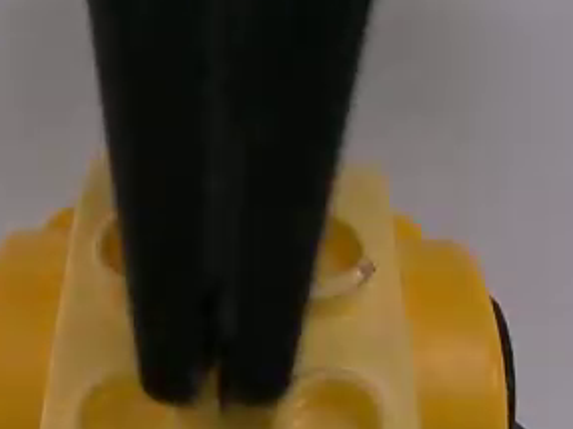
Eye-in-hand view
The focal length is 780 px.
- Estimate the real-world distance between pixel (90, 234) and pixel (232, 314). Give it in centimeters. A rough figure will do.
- roughly 3 cm
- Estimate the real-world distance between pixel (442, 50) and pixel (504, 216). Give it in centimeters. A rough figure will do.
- roughly 4 cm
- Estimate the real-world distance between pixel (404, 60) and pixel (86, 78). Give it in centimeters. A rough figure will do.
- roughly 6 cm
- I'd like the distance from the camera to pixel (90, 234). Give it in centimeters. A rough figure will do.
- roughly 7 cm
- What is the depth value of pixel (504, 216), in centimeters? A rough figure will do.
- roughly 13 cm
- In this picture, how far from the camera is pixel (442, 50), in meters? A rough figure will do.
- roughly 0.15 m
